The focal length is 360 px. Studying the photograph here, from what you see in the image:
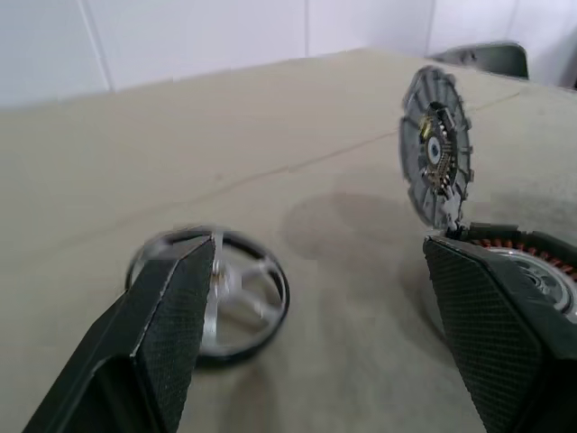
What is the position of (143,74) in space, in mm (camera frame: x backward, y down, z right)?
(-569, -237, -235)

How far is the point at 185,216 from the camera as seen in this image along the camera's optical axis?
0.27 metres

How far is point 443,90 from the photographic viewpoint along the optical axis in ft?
0.61

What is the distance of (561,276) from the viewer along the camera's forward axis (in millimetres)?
184

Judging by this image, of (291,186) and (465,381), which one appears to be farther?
(291,186)

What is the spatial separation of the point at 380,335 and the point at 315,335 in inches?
1.36

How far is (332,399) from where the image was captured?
0.527 feet

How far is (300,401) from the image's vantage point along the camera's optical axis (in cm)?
16.0

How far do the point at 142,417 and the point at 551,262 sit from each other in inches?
8.50

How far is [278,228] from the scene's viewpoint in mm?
262

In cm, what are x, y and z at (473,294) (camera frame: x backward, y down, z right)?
(-7.7, 1.6, 4.1)

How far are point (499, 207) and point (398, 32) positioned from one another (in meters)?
0.71

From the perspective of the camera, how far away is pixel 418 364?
173 mm

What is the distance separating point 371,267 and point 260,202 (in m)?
0.11

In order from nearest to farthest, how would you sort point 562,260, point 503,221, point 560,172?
1. point 562,260
2. point 503,221
3. point 560,172

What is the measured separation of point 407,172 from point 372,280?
73 millimetres

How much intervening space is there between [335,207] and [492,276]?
212 millimetres

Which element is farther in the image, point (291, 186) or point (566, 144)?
point (566, 144)

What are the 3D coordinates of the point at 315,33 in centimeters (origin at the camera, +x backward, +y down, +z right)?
(-72.1, -38.3, 5.5)

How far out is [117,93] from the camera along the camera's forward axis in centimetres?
54.4

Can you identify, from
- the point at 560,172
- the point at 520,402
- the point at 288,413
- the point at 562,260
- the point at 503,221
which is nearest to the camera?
the point at 520,402

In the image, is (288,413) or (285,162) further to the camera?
(285,162)

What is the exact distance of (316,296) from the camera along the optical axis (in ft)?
0.69
